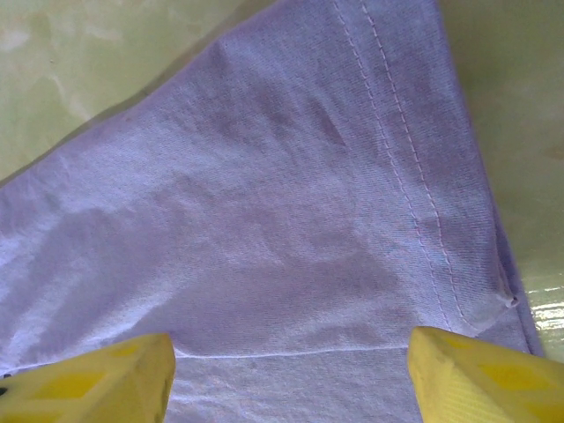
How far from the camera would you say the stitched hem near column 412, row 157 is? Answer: about 4.1 in
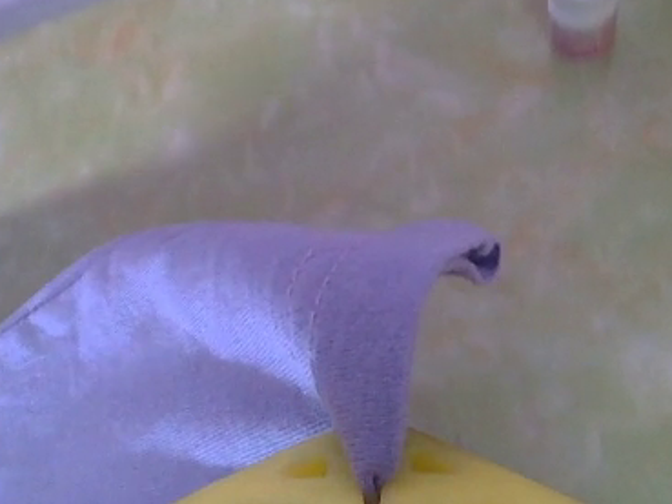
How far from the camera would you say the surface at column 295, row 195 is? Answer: about 13.3 in
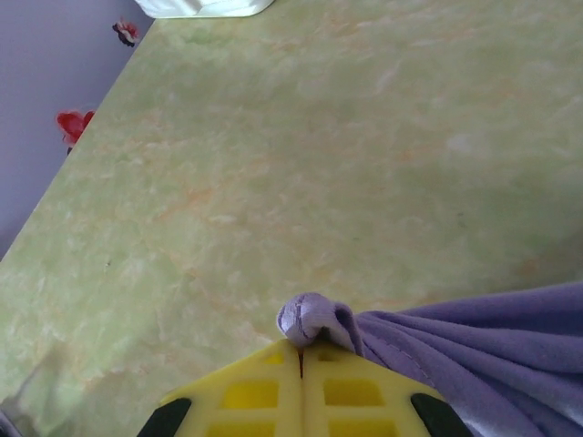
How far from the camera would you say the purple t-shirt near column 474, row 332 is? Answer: about 7.9 in
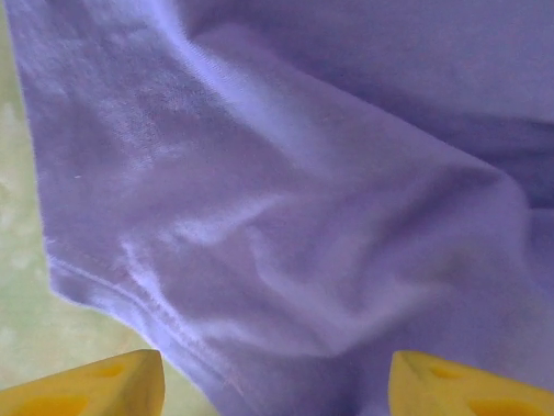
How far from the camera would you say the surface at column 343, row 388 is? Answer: about 6.1 in
